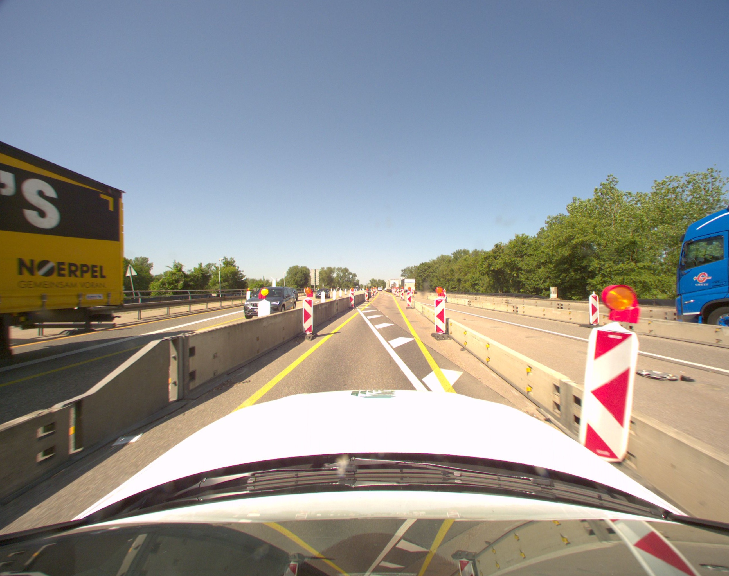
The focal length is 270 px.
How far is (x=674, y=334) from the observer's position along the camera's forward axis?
7604mm

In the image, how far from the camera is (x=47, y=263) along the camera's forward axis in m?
5.38

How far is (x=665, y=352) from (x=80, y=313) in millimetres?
13701

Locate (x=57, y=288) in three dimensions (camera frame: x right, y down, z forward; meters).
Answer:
(-6.36, 0.05, 5.56)

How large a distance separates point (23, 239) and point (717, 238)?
16224 mm

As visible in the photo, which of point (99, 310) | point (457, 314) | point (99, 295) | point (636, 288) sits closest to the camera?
point (99, 295)

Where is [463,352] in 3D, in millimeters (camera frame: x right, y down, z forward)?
(2213, 1533, 6433)

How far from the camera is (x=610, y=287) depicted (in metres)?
25.5

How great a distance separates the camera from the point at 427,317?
1288cm

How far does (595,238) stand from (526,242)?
34.3 feet

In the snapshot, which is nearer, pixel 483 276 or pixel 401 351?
pixel 401 351

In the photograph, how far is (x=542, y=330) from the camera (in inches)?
370

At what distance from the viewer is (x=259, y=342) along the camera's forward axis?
6023mm

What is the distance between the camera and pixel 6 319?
15.9 feet

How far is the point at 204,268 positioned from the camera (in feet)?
88.5

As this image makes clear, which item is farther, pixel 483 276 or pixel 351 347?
pixel 483 276

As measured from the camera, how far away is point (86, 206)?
6222mm

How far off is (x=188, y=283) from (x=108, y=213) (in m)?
20.8

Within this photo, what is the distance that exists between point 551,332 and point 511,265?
34737 millimetres

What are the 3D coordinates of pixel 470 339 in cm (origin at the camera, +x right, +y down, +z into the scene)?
(231, 120, 625)

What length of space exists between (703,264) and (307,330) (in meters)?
11.7

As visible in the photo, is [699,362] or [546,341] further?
[546,341]

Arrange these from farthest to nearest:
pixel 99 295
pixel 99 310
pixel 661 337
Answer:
pixel 661 337
pixel 99 310
pixel 99 295
